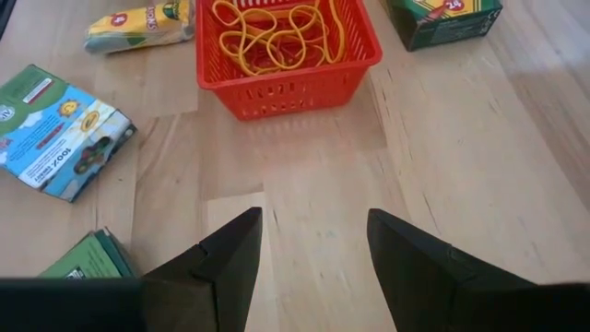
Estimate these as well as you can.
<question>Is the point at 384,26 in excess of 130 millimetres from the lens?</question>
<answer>Yes.</answer>
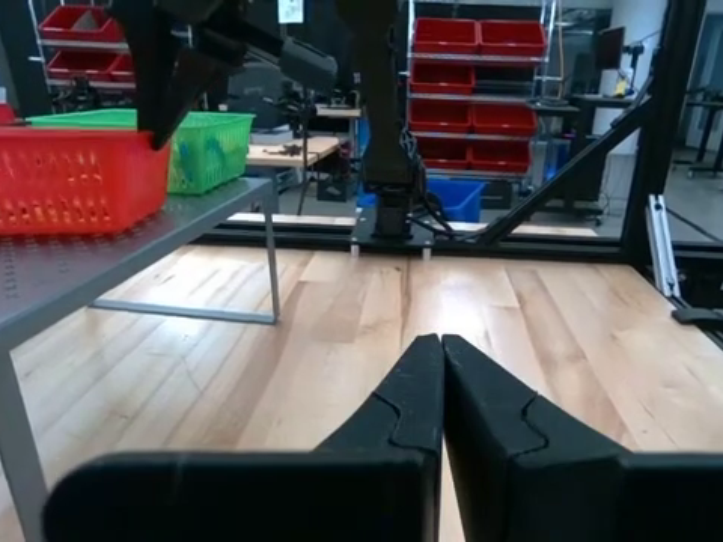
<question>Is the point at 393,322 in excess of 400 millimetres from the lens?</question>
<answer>Yes.</answer>
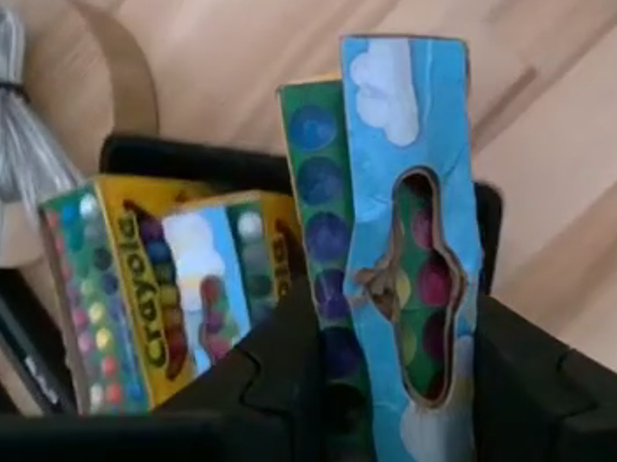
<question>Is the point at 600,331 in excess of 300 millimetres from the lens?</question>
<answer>No.</answer>
